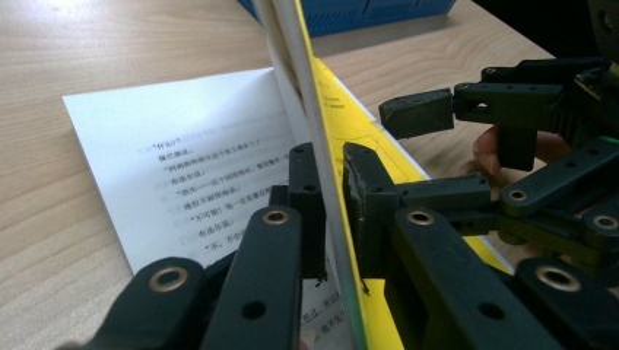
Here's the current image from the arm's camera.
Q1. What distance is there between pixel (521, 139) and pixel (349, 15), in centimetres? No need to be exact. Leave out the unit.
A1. 17

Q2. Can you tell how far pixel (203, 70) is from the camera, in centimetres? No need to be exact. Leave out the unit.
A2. 20

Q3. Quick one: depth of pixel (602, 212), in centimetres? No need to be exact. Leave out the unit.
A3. 9

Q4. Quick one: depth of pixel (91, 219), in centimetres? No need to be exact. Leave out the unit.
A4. 13

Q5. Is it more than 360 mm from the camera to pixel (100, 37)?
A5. no

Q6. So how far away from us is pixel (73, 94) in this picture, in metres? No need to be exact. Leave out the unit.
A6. 0.16

